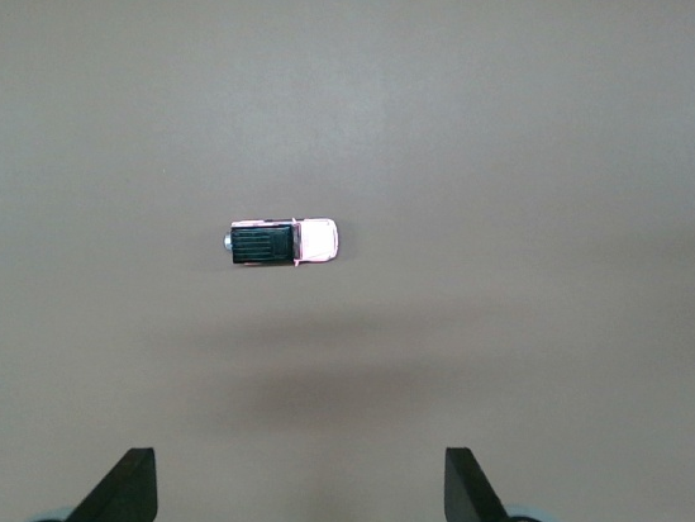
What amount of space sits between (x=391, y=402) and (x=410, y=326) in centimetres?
10.5

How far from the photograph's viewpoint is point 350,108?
1.914ft

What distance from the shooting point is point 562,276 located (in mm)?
620

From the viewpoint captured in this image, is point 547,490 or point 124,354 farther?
point 547,490

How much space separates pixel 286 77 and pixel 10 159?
34.8 cm

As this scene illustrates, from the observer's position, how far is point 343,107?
1.913ft

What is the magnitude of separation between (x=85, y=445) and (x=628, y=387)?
28.37 inches

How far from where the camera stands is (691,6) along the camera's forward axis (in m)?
0.579

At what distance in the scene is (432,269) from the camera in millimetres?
614

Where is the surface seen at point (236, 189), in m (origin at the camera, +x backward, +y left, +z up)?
(-0.593, 0.135, 0.087)

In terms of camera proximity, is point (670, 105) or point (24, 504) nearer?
point (670, 105)

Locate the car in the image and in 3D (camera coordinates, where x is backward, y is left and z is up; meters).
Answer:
(285,242), at (-0.566, 0.072, 0.021)

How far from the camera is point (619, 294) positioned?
2.050 feet

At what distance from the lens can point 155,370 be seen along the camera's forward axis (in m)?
0.622

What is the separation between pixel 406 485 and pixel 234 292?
1.139 ft

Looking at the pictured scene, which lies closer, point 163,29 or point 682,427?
point 163,29

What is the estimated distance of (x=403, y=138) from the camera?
59.0 centimetres

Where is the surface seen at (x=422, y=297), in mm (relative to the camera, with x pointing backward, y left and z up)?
(-618, -93, -46)
